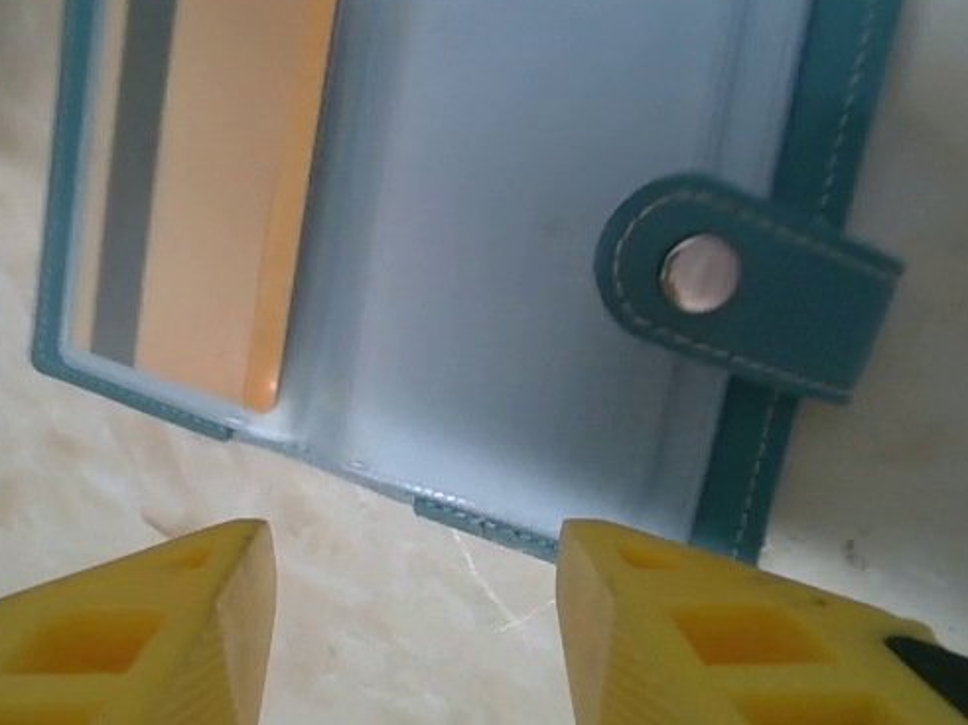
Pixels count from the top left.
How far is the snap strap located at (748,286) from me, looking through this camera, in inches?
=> 3.8in
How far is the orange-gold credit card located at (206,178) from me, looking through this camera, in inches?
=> 6.0in
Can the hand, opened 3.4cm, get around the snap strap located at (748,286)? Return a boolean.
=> True
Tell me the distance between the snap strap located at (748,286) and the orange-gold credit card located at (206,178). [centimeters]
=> 10.2cm
